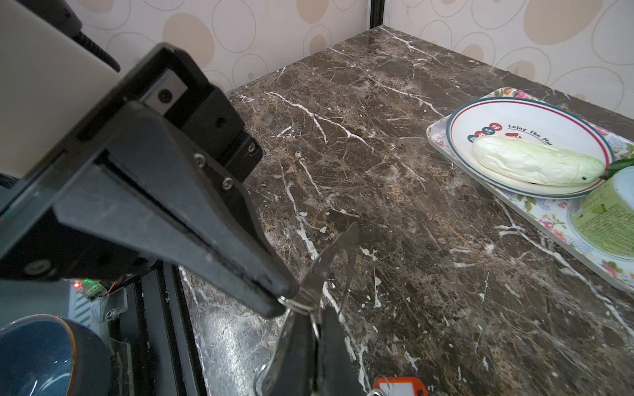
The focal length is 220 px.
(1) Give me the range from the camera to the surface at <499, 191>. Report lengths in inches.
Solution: 11.6 inches
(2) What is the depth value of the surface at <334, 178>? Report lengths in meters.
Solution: 0.358 meters
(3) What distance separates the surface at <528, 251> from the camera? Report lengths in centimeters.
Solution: 26.2 centimeters
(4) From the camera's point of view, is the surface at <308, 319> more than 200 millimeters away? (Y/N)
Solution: N
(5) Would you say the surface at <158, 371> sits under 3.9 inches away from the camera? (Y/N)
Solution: N
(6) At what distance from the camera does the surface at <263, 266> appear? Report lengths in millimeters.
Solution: 74 millimeters
